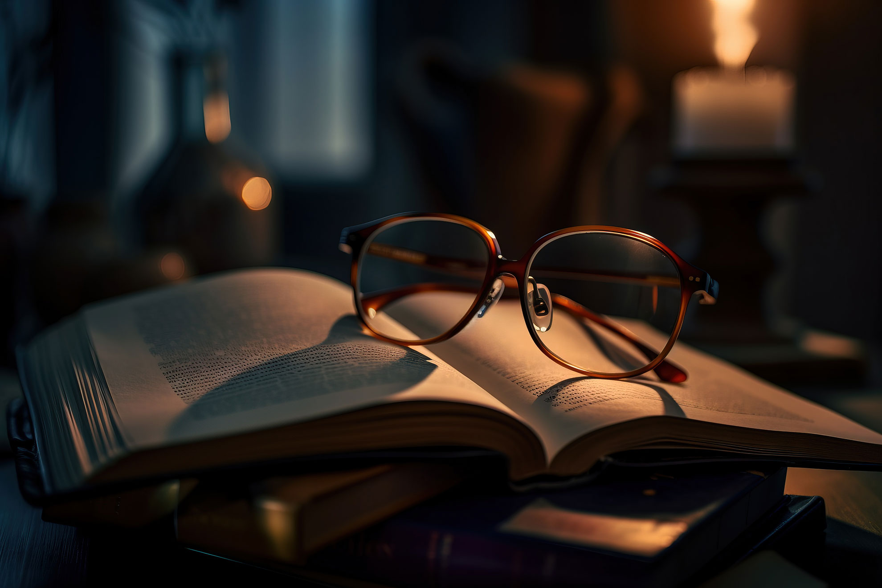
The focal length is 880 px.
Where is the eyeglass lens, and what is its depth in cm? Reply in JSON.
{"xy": [601, 298], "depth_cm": 33.1}
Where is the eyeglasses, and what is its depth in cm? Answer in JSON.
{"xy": [546, 284], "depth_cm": 31.3}
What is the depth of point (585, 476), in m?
0.24
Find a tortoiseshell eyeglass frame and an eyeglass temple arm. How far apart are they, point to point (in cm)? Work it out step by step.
Tortoiseshell eyeglass frame: pixel (520, 279), depth ~ 30.7 cm
Eyeglass temple arm: pixel (557, 300), depth ~ 33.5 cm
Gap in the image plane ~ 1.9 cm
Depth gap = 33.5 - 30.7 = 2.8 cm
Straight-line distance = sqrt(gap in the image plane**2 + depth gap**2) = sqrt(1.9**2 + 2.8**2) = 3.4 cm
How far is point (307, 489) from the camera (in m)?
0.21
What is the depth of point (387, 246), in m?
0.36
